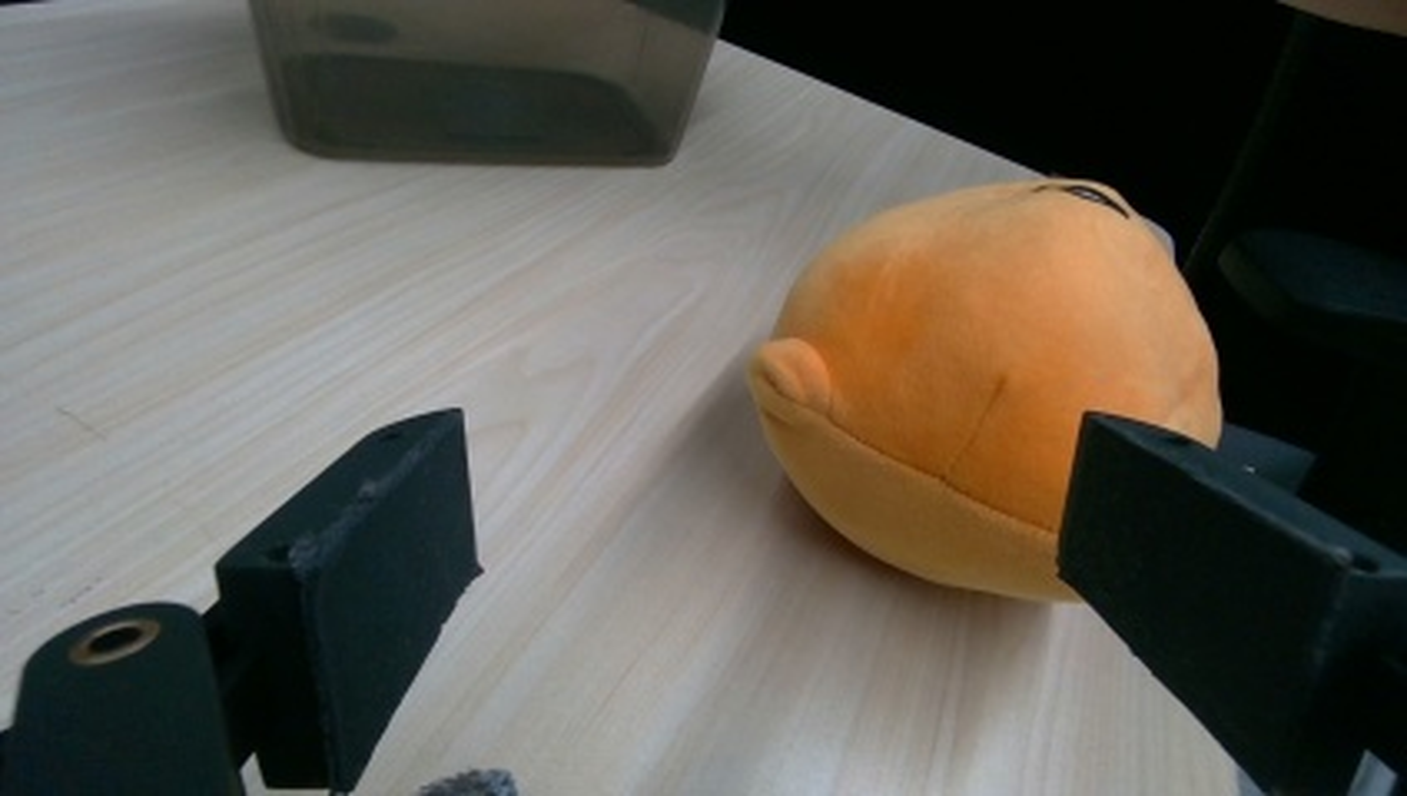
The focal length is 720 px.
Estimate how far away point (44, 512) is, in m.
0.178
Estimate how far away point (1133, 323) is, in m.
0.174
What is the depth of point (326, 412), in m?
0.221
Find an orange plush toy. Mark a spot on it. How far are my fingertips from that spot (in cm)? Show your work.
Where the fingertips would meet: at (765, 446), depth ≈ 11.4 cm
Orange plush toy: at (990, 316), depth ≈ 17.2 cm
Ahead = object depth - fingertip depth = 17.2 - 11.4 = 5.8 cm
Right of the fingertips ≈ 5.9 cm
Down from the fingertips ≈ -2.7 cm
Distance = √(ahead² + right² + down²) = √(5.8² + 5.9² + (-2.7)²) = 8.7 cm
